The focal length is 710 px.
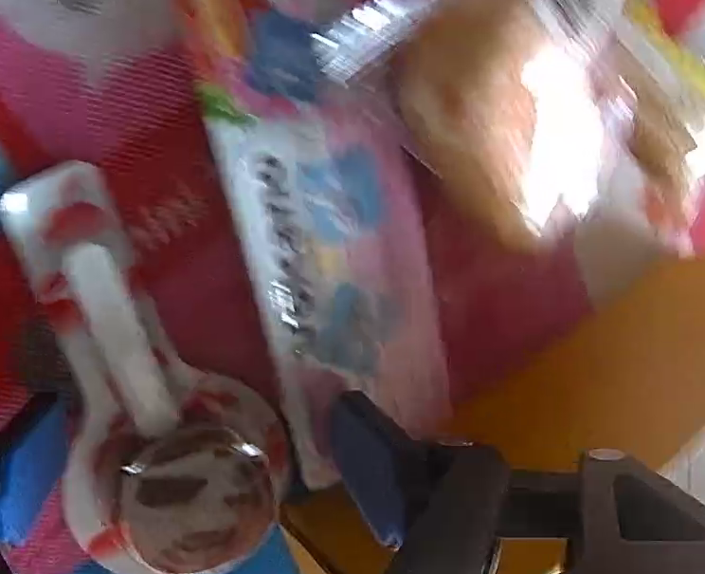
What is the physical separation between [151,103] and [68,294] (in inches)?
1.92

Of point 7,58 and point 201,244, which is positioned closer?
point 7,58

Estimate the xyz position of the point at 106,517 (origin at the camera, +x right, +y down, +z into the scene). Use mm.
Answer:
(-57, 57, 157)

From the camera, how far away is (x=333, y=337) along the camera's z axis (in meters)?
0.168

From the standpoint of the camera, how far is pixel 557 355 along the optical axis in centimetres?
22.2

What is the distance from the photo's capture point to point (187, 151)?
0.535ft

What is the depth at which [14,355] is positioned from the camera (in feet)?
0.485

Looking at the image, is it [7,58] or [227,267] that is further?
[227,267]

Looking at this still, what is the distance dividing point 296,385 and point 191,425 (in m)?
0.026

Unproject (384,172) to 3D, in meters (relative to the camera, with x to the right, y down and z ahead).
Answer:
(0.008, -0.027, 0.170)

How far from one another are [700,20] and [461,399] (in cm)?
19.5

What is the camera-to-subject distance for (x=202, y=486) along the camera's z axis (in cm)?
16.2

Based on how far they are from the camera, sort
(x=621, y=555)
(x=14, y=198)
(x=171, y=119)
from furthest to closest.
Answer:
(x=171, y=119) > (x=14, y=198) > (x=621, y=555)

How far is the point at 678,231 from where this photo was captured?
0.857ft

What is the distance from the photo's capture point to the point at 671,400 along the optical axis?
7.04 inches

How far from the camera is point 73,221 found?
146mm

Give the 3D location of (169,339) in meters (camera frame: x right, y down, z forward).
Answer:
(-0.044, 0.013, 0.165)

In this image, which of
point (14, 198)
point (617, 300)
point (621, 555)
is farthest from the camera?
point (617, 300)

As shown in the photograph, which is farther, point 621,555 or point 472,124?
point 472,124

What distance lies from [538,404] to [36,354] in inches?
5.42

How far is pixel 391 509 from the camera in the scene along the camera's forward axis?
104 mm

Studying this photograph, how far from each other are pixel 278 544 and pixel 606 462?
4.71 inches

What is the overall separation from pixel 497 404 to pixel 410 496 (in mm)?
114
